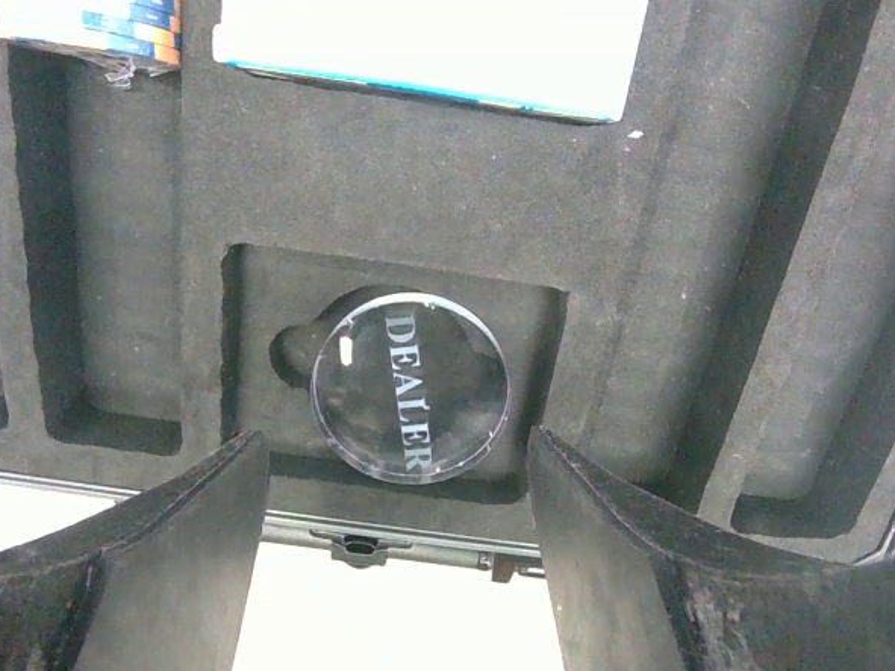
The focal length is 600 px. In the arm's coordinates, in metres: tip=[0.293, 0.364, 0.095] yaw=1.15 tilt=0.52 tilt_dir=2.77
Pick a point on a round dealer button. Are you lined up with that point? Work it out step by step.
Round dealer button: pixel (408, 386)
Where the gripper would land: (405, 397)
Gap right in the picture: about 0.001 m
Gap up in the picture: about 0.004 m
Picture right, in the arm's axes = (cos(yaw), sin(yaw)) = (cos(1.15), sin(1.15)) = (0.408, 0.913)
Picture up, in the arm's axes = (-sin(yaw), cos(yaw)) = (-0.913, 0.408)
Move = gap right * picture right + gap up * picture up = 0.001 * (0.408, 0.913) + 0.004 * (-0.913, 0.408) = (-0.003, 0.003) m
New position = tip + move = (0.293, 0.364) + (-0.003, 0.003) = (0.290, 0.367) m
Length of the move = sqrt((-0.003)^2 + 0.003^2) = 0.004 m
Lined up (within 0.02 m)? 0.004 < 0.02, so yes
